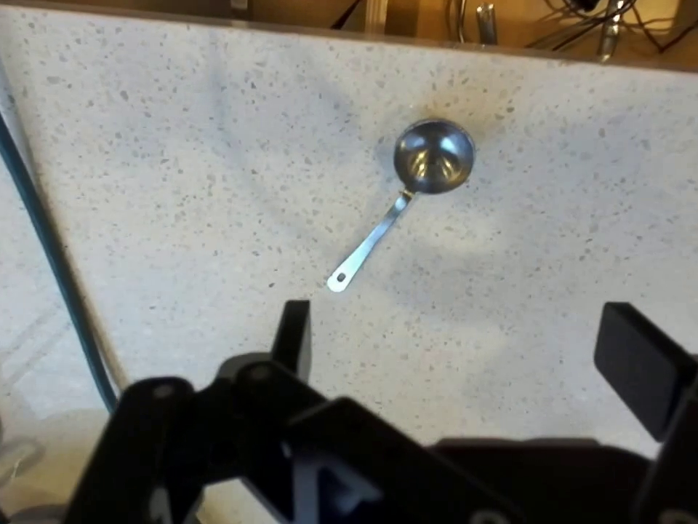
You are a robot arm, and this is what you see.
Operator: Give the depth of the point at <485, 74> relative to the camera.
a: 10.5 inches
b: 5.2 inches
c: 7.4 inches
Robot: a
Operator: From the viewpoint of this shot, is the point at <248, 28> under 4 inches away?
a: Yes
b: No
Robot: b
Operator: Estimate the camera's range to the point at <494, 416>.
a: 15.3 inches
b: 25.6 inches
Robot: a
